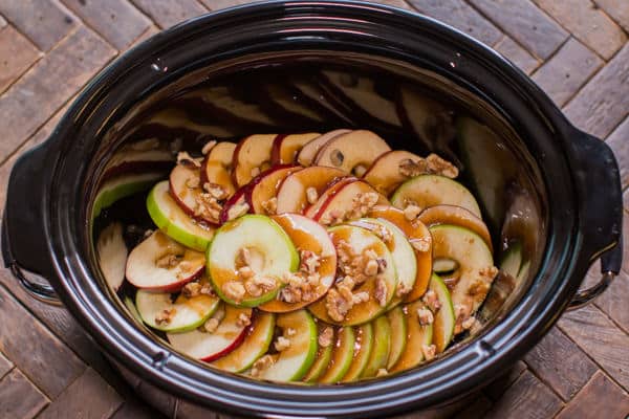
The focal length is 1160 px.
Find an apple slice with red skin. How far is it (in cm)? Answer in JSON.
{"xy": [310, 243], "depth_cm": 88.3}
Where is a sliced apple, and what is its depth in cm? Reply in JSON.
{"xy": [468, 266], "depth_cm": 90.9}
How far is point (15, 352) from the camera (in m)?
1.003
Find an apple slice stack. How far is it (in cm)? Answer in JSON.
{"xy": [311, 256], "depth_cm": 87.6}
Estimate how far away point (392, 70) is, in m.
0.891
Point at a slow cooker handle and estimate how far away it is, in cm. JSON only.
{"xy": [598, 211], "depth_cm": 81.7}
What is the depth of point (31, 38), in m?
1.098
